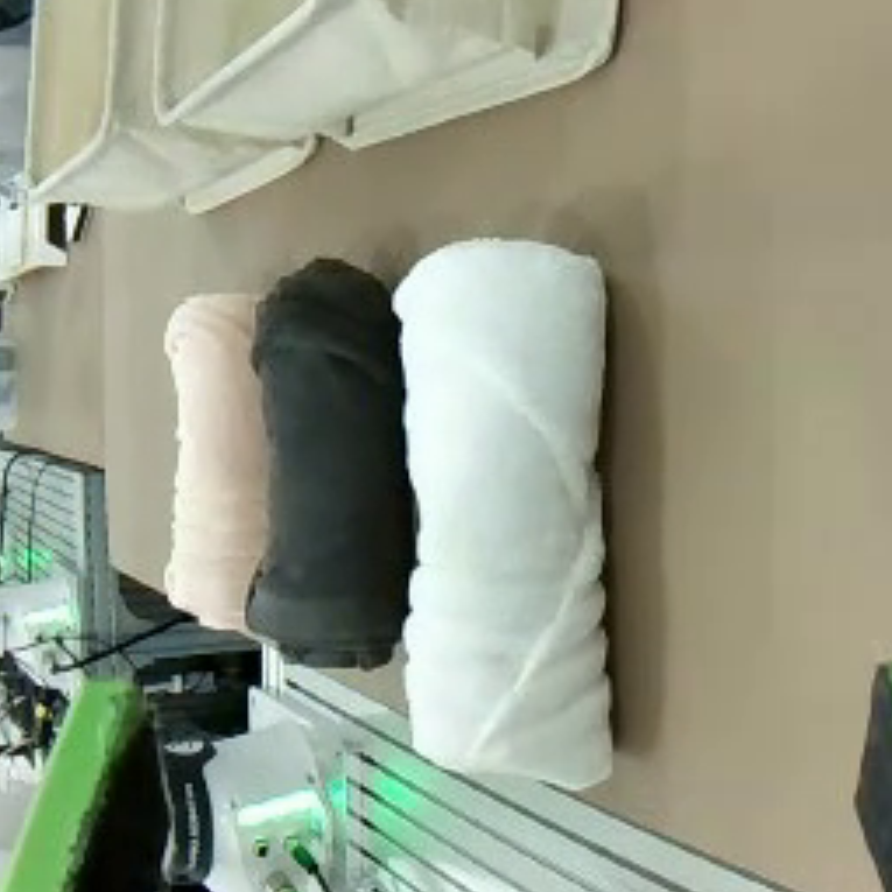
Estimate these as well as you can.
From one end to the other, the white towel located at [508, 690] is roughly 21 centimeters.
The span of the white towel located at [508, 690] from edge to edge is 7 centimeters.
As far as I can tell, the dark grey towel located at [330, 596] is 63 centimeters from the camera.
